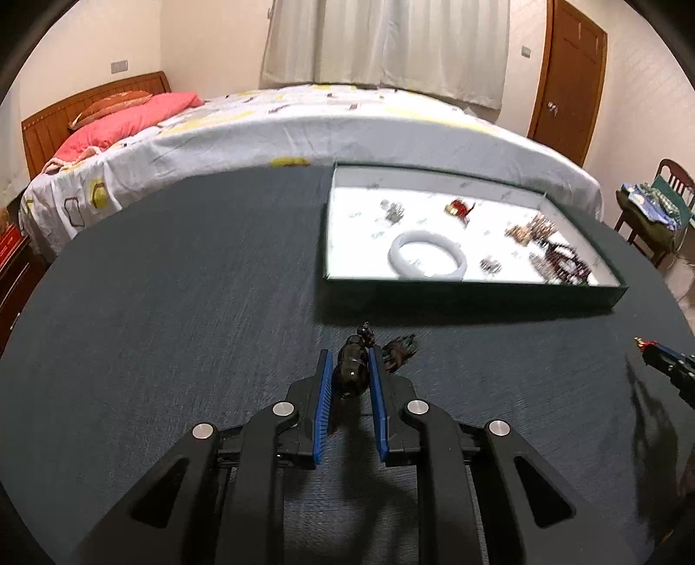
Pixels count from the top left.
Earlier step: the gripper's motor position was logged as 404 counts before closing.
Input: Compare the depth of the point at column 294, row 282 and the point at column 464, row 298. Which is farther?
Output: The point at column 294, row 282
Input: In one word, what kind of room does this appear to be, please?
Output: Bedroom
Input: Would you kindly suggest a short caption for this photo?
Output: Gripper holding a small dark item
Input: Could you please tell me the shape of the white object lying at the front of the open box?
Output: A ring
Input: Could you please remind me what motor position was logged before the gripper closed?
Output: 404 counts
